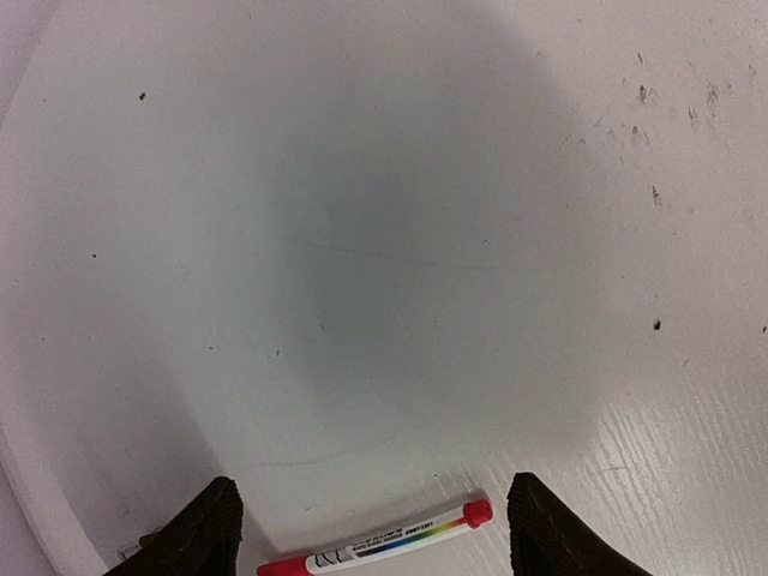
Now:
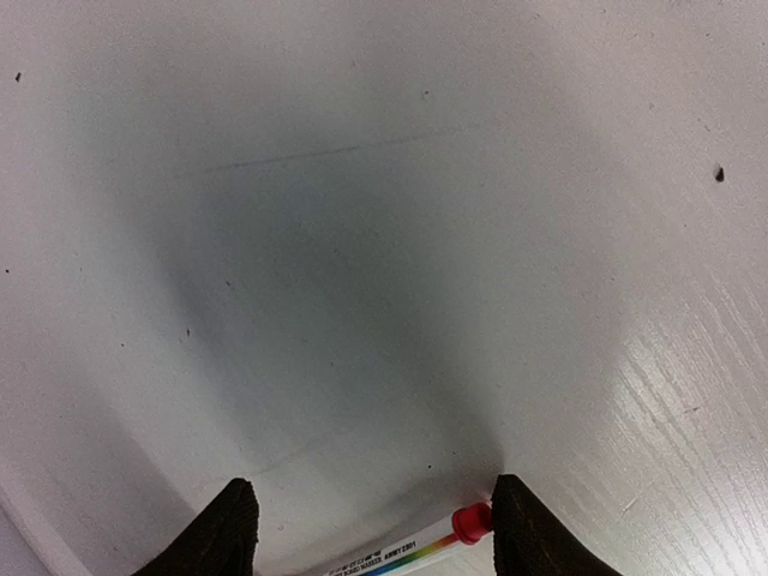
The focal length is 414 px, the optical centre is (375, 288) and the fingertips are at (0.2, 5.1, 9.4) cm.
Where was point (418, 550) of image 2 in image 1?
[434, 528]
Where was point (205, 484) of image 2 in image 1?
[253, 465]
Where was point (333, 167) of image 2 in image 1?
[414, 271]
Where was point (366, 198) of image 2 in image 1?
[432, 297]
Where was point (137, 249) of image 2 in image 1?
[245, 280]
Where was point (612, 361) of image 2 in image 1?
[570, 433]
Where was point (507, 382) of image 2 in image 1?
[498, 428]
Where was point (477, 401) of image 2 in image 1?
[476, 436]
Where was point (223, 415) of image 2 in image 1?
[288, 417]
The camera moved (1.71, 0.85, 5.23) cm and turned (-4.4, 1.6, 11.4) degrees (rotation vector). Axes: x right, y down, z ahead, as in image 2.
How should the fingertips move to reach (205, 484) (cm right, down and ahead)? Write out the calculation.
In image 1: (253, 465)
Lens distortion: too large to triangulate
Estimated depth ≈ 14.1 cm
Right of the camera ≈ -6.6 cm
Down from the camera ≈ 7.7 cm
From the fingertips = (right, down, depth) - fingertips = (-6.6, 7.7, 14.1) - (0.2, 5.1, 9.4) = (-6.8, 2.6, 4.7) cm
Between the fingers? no
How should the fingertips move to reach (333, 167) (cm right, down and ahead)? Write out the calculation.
In image 1: (414, 271)
Lens distortion: small
Without the rotation = (414, 271) rotated by (4.4, -1.6, -11.4) degrees = (395, 233)
Shift in y = 233 - 167 = 66 px
Pixels from centre = 233 - 288 = -55 px
Depth = (focal length * move down - pixels from centre * move ahead) / shift = (414 * 0.85 - (-55) * 5.23) / 66 = (351.9 - (-287.65)) / 66 = 639.55 / 66 = 9.7 cm
Right of the camera = (x - centre x) * depth / focal length = (333 - 375) * 9.7 / 414 = -1.0 cm
Down from the camera = (y - centre y) * depth / focal length = (167 - 288) * 9.7 / 414 = -2.8 cm
From the fingertips = (right, down, depth) - fingertips = (-1.0, -2.8, 9.7) - (0.2, 5.1, 9.4) = (-1.2, -7.9, 0.3) cm
Between the fingers? no
